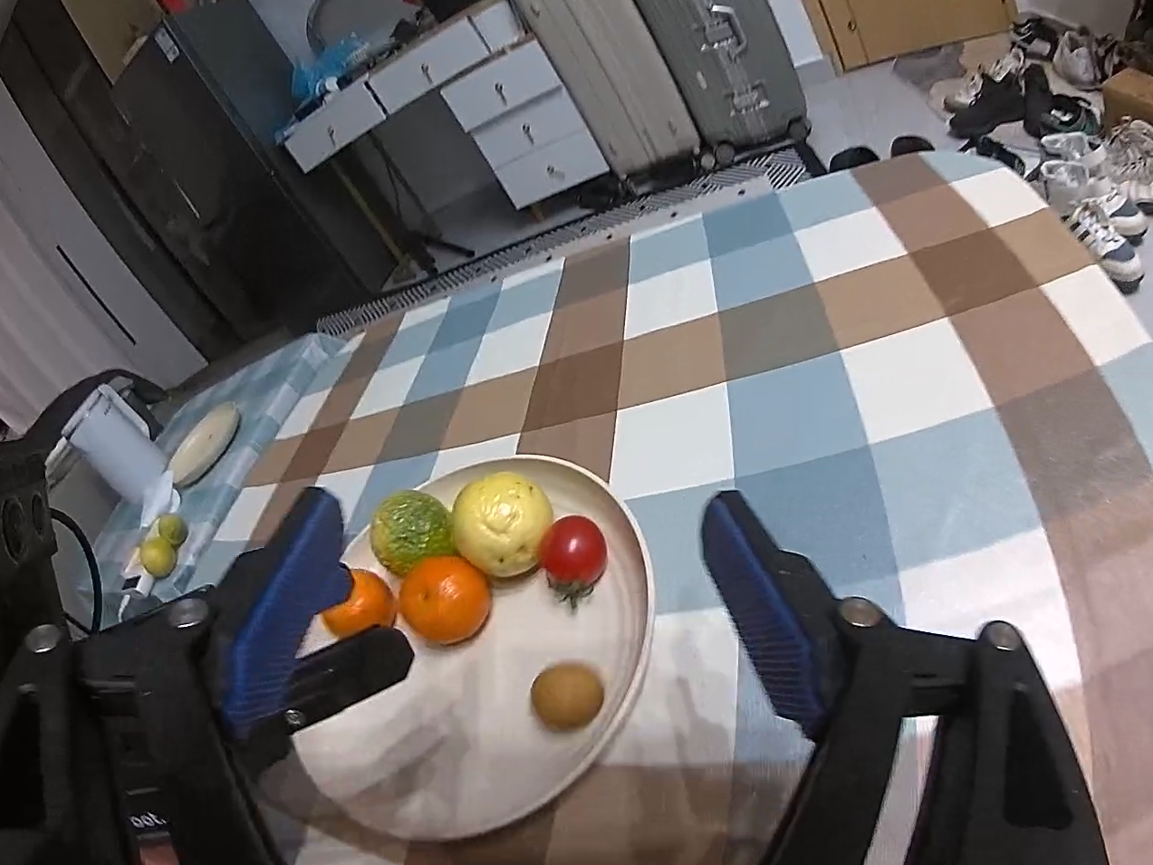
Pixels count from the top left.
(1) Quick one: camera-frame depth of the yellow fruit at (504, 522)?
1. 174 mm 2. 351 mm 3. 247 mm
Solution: 3.
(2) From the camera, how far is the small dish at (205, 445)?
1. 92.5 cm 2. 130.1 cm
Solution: 1.
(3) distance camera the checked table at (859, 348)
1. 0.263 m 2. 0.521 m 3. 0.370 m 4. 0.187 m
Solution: 1.
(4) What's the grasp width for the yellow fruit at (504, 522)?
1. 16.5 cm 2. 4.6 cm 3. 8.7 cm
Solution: 2.
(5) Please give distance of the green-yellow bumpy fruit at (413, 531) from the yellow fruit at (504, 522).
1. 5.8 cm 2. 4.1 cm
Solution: 1.
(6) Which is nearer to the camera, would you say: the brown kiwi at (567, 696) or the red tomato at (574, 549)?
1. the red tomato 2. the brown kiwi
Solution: 2.
